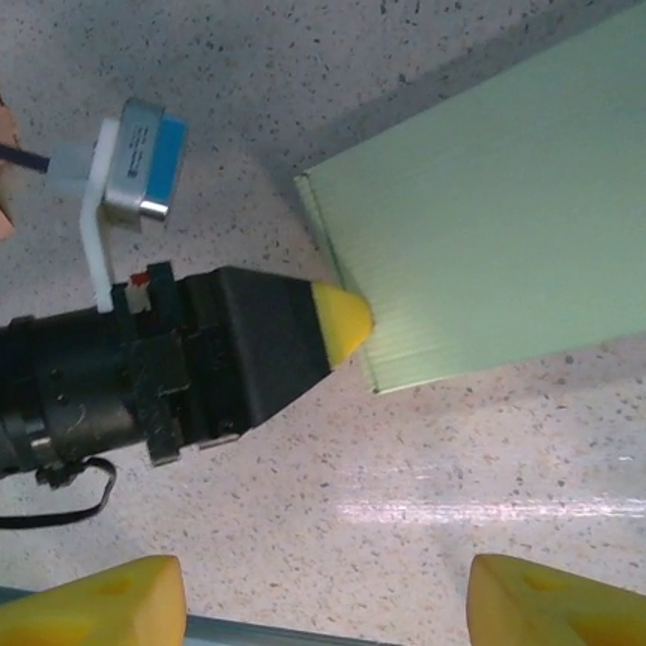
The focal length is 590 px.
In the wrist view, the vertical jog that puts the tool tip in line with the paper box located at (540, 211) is 30 mm up.
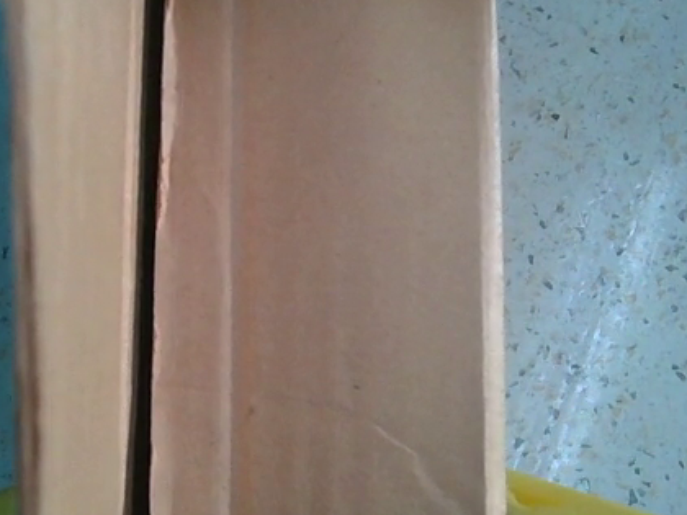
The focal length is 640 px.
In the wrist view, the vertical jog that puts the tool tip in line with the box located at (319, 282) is 42 mm up.
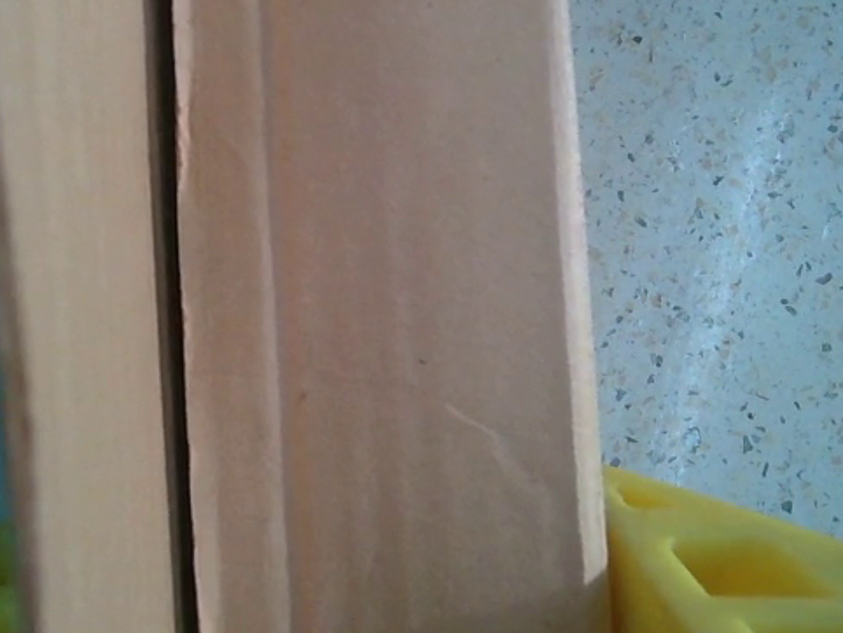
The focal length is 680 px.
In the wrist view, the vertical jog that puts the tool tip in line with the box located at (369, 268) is 42 mm up.
